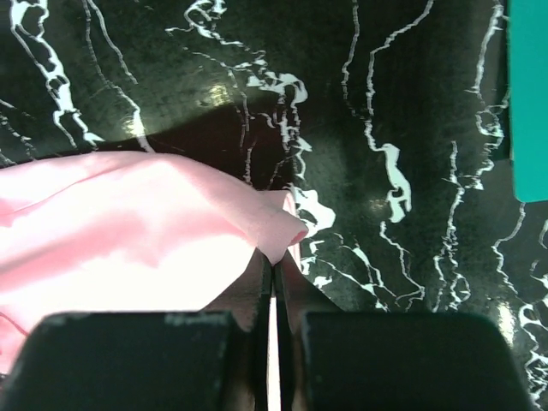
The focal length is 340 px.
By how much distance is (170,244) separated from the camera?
20.5 centimetres

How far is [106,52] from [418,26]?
15.9 centimetres

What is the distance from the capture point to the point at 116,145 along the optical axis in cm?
21.3

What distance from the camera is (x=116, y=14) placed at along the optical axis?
0.168 metres

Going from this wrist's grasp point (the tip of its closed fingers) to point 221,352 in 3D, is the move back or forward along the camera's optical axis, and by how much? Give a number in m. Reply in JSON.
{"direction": "back", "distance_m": 0.115}

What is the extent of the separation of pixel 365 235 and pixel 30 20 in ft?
0.740

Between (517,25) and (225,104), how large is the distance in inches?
5.37

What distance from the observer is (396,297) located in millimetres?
241

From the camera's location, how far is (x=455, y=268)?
0.217 meters

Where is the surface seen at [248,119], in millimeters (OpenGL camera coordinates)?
(-16, 50, -186)

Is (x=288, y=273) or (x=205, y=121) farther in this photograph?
(x=205, y=121)

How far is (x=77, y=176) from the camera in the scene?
21.6cm

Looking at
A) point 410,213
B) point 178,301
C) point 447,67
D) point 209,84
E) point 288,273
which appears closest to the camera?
point 288,273

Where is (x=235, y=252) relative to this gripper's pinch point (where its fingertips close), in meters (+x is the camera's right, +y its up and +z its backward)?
(-0.022, -0.004, -0.037)

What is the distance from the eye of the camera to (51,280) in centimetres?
25.0

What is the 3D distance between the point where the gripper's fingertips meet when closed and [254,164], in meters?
0.071

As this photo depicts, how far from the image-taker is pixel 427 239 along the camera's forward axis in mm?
208

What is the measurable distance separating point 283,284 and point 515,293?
20.0cm

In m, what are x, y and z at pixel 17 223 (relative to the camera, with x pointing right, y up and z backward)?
(-0.181, -0.010, -0.231)

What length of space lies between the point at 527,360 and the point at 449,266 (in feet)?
0.378

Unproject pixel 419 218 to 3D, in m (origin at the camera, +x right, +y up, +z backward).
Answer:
(0.085, -0.006, -0.201)

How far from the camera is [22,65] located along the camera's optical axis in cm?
19.4

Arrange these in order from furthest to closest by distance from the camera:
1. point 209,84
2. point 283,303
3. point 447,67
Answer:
point 209,84 → point 447,67 → point 283,303

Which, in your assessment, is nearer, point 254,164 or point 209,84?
point 209,84

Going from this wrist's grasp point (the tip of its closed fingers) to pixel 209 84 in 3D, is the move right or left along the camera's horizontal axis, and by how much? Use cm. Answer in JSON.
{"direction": "left", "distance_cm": 3.5}

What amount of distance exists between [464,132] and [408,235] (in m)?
0.070

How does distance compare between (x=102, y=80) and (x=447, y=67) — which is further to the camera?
(x=102, y=80)
